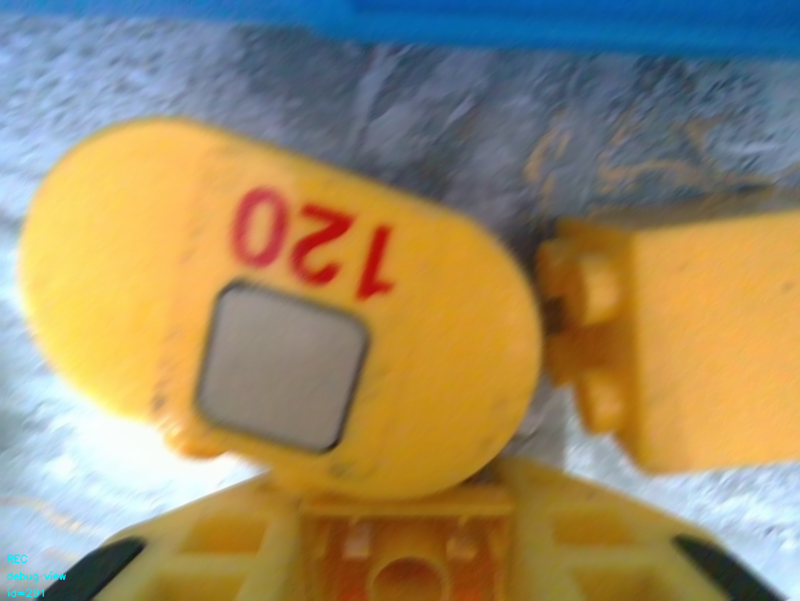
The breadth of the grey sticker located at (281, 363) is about 0.018 meters.
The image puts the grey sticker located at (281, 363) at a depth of 0.058 meters.
